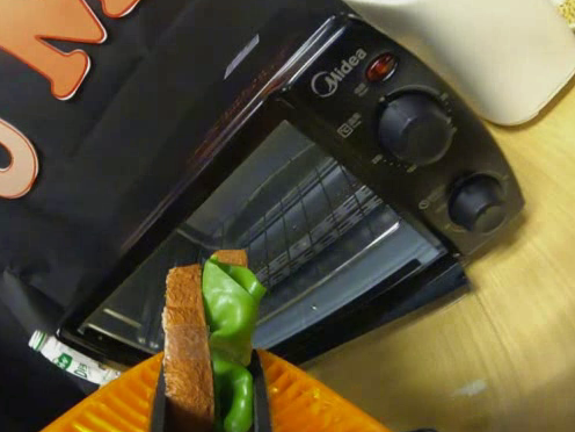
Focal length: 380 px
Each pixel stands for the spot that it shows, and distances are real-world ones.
As the crow flies, pixel (380, 43) to pixel (522, 138) is 190 millimetres.
Looking at pixel (172, 383) and pixel (109, 361), what sits nearer the lens is pixel (172, 383).
Looking through the camera, pixel (347, 351) is about 282 millimetres away.
